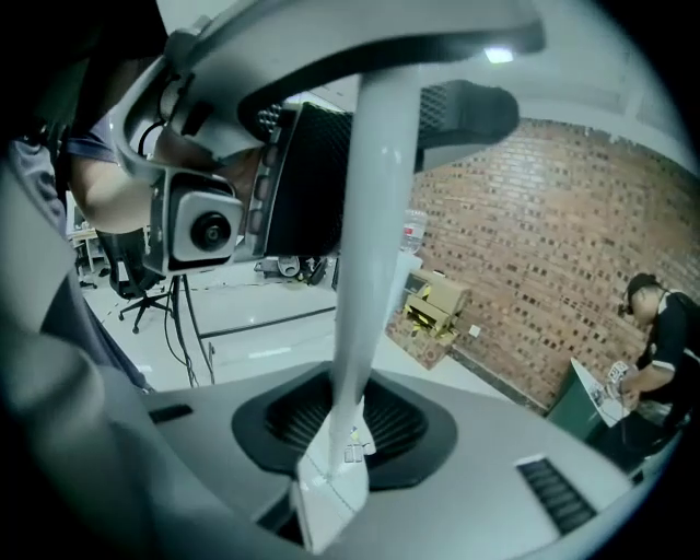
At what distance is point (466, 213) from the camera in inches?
49.30

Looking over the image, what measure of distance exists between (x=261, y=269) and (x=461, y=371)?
2640mm

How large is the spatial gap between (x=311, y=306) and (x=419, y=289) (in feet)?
3.856

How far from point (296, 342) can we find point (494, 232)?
1886 millimetres

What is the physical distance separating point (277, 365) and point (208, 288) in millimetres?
1457

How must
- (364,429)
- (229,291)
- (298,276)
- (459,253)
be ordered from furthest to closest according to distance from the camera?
(298,276) > (229,291) > (459,253) > (364,429)

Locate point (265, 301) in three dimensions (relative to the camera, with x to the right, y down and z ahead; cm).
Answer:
(-96.2, 27.3, 172.7)

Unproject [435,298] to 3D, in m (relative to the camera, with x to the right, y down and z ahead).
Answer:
(0.694, 0.171, 1.249)

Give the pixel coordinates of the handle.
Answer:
(366,251)

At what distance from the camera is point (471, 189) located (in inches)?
46.37

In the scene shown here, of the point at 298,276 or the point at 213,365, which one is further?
the point at 298,276

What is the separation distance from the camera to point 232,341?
109.9 cm

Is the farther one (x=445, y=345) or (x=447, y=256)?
(x=447, y=256)

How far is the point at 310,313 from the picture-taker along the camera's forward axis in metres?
1.088

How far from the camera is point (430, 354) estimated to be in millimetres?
1212

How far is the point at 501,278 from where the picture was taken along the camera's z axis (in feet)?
3.481

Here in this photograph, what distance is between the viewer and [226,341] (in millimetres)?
1084

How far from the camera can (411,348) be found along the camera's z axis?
1.358m
